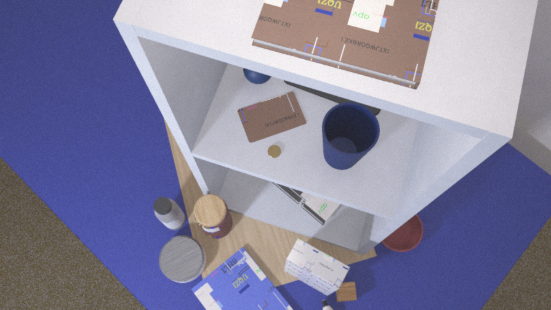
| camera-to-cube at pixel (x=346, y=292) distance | 91.0cm |
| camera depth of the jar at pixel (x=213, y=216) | 85.6cm |
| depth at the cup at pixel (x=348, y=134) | 68.0cm |
